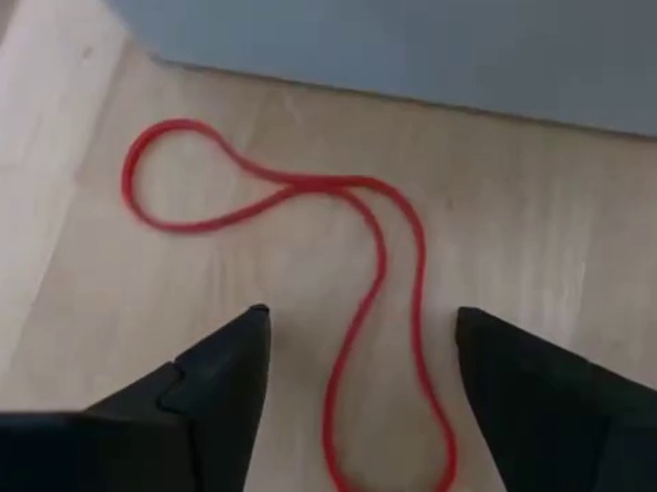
Query: What's the range from the camera to point (357, 101) in inches? Number only.
Result: 4.8
Query: how far point (496, 197) from point (604, 297)
Give it in inches. Number only.
Result: 1.4
Query: Camera-to-point (67, 220) range in inches? Number only.
Result: 4.8
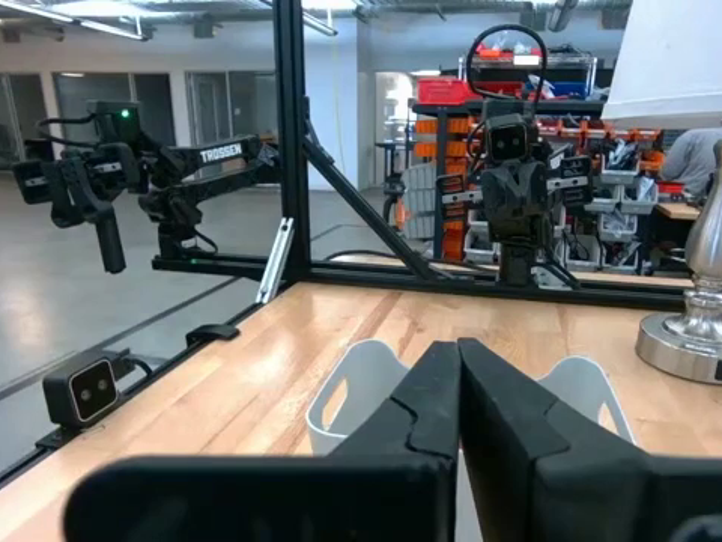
Query: What's the range from the camera to point (5, 185) in inches? Number only.
Result: 217.5
Query: how far point (423, 91) from point (215, 56)
Give it in inches. Number only.
Result: 131.0
Query: Camera-to-point (591, 264) range in inches? Number only.
Result: 85.0
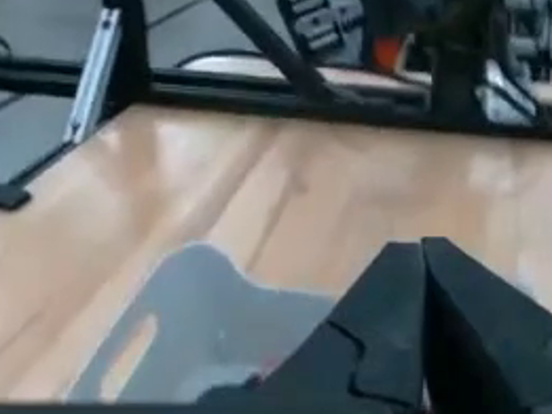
Query: What's the range from the camera to point (263, 309) in inches? Number only.
Result: 15.2
Query: how far point (85, 15) from point (87, 193)
Give it in inches. Number only.
Result: 118.3
Query: Camera-to-point (87, 193) range in inches? Number only.
Result: 23.5
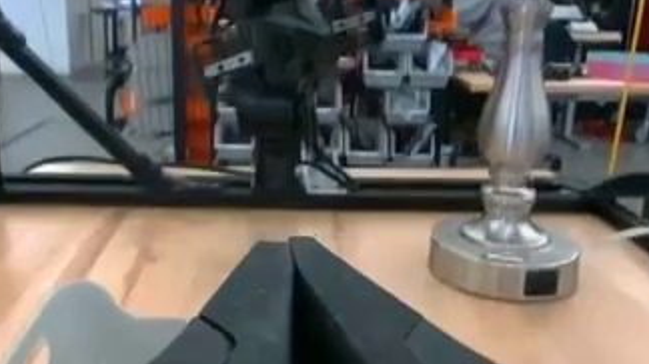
Query: What's the range from the camera to point (599, 89) in inches? Number only.
Result: 90.6
Query: how far point (613, 305) from point (599, 89)
Give it in inches. Number only.
Result: 74.6
Query: Camera-to-point (613, 305) range in inches? Number only.
Result: 22.7
